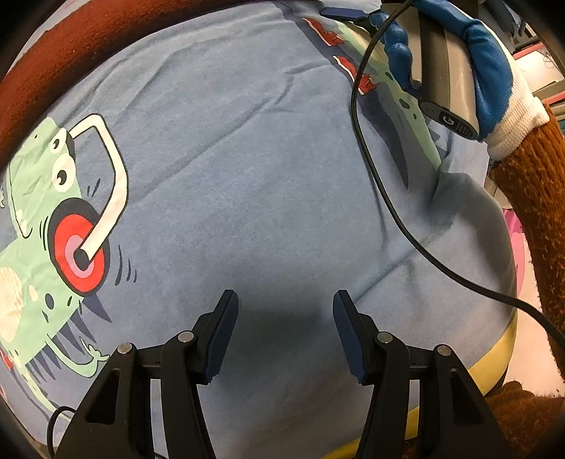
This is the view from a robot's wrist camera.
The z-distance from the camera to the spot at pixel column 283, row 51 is 11.7 centimeters.
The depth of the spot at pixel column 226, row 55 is 10.9 centimeters.
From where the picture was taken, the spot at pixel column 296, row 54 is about 11.9 centimeters away.
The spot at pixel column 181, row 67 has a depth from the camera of 10.3 centimeters.
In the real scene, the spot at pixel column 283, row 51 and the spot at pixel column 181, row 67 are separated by 7.4 centimeters, point to point.
